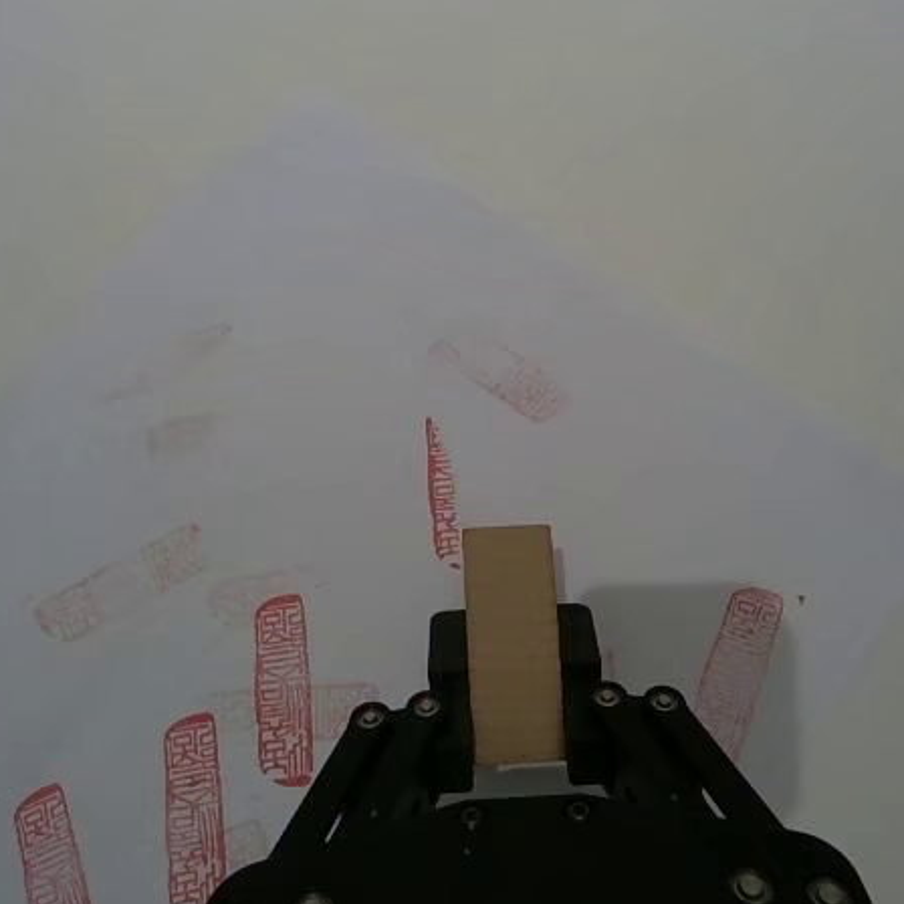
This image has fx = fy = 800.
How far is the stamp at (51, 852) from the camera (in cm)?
16.3
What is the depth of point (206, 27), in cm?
21.7
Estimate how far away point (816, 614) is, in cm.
16.4
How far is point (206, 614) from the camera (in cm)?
17.5
